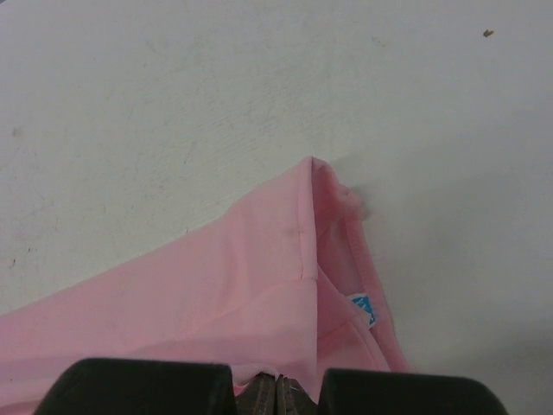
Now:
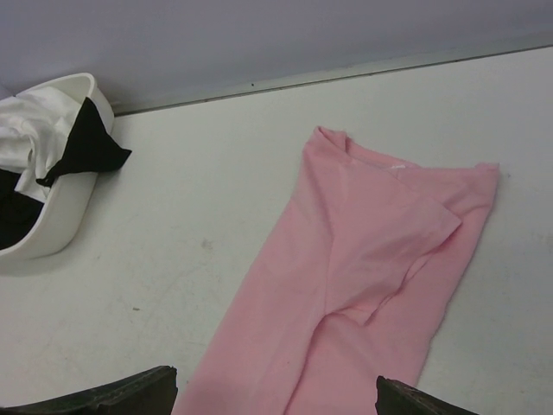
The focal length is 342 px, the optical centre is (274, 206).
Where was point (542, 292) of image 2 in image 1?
out of view
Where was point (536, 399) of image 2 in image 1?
[322, 56]
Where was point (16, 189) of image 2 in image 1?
out of view
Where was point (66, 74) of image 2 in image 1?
out of view
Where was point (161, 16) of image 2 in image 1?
out of view
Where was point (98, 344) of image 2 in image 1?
out of view
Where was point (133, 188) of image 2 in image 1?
out of view
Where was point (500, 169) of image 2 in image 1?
out of view
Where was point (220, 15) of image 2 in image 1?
out of view
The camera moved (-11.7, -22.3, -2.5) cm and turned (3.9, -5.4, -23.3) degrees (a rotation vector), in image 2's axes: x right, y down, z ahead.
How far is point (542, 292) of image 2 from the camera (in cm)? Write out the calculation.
Match in image 1: out of view, so can't triangulate
Depth ≈ 28.9 cm
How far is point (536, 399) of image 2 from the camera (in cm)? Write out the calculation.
Match in image 1: (322, 56)
Lens distortion: small
With the camera's turn undone = (322, 56) rotated by (-3.9, 5.4, 23.3) degrees = (404, 116)
Shift in y = 116 - 399 = -283 px
Pixels from centre = 116 - 206 = -90 px
Depth = (focal length * move down - pixels from centre * move ahead) / shift = (342 * (-22.3) - (-90) * (-2.5)) / (-283) = (-7626.6 - 225) / (-283) = -7851.6 / (-283) = 27.7 cm
